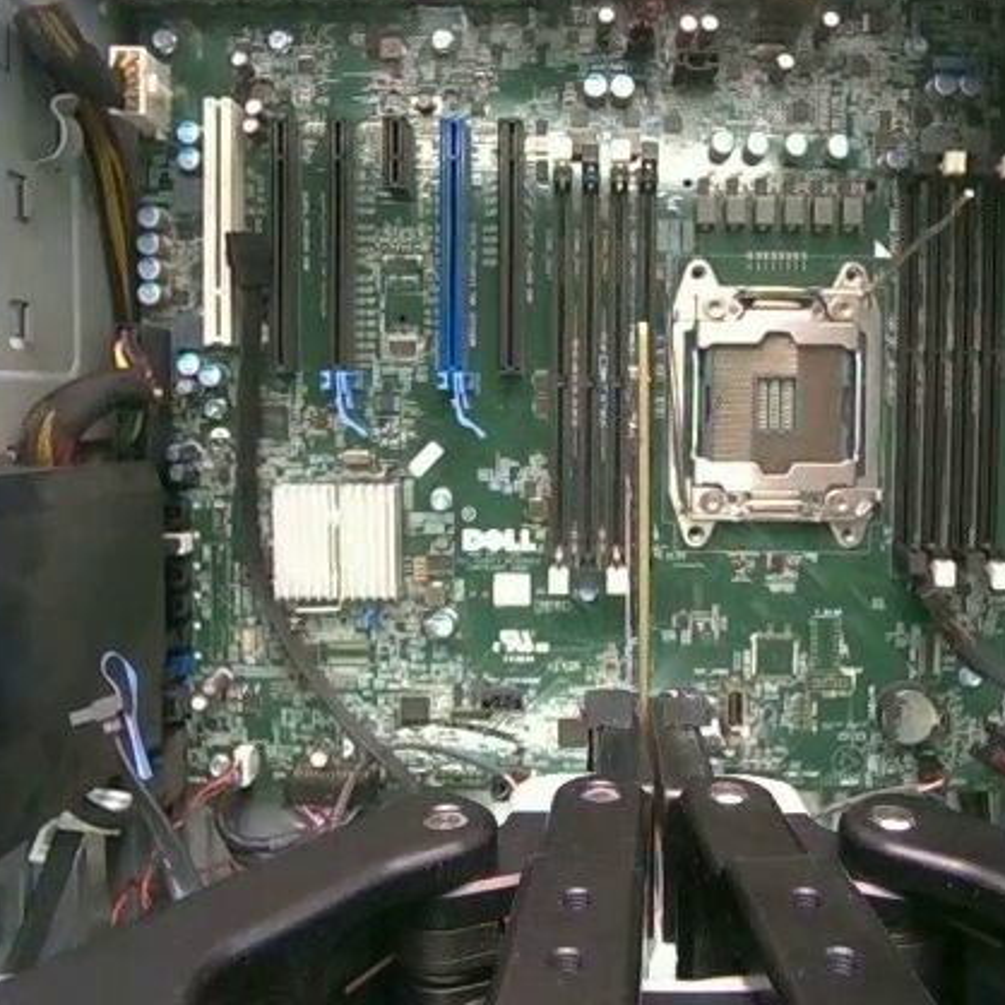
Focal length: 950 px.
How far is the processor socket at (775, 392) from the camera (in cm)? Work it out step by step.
Physical size ≈ 8.5 cm
Edges: (775, 287), (775, 522)
Size in pixels = 522 - 287 = 235 px
Depth = focal length * physical size / size in pixels = 950 * 8.5 / 235 = 34.4 cm
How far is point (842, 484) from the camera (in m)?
0.34
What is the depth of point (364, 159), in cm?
34.2
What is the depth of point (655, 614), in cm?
34.9
